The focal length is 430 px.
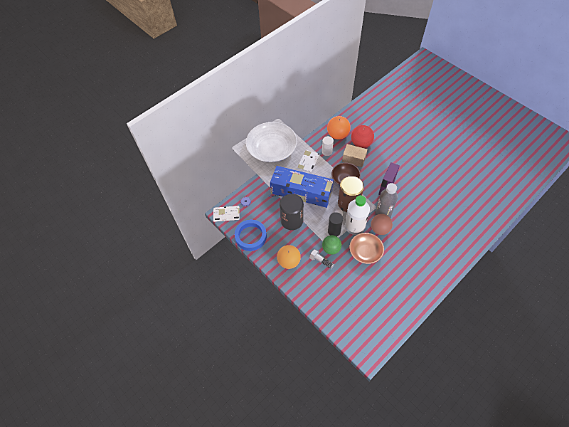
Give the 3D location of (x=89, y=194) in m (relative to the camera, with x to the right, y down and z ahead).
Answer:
(-1.167, -0.113, 2.590)

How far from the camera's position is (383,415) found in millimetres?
1935

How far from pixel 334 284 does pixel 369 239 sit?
186 mm

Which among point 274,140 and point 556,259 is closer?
point 274,140

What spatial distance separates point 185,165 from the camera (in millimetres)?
1770

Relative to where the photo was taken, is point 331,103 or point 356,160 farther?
point 331,103

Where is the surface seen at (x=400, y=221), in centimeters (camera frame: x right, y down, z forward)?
(37.8, 2.7, 140.2)

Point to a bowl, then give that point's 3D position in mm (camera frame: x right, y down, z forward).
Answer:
(271, 141), at (-48, -262, 1582)

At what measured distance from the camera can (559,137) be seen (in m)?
1.558

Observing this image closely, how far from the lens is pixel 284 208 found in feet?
4.302

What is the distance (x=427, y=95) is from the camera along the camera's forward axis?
5.525 ft

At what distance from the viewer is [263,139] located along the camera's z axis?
1.588m

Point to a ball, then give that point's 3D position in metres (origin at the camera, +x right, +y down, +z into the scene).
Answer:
[331,245], at (0.143, 0.096, 1.304)

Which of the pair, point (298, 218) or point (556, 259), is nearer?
point (298, 218)

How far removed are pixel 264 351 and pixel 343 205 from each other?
1025 mm

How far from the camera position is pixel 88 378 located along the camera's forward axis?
2053 mm

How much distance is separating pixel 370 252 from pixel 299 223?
0.240 m

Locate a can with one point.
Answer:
[291, 211]

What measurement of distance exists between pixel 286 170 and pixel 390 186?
349 mm

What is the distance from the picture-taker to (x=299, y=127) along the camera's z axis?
7.307ft
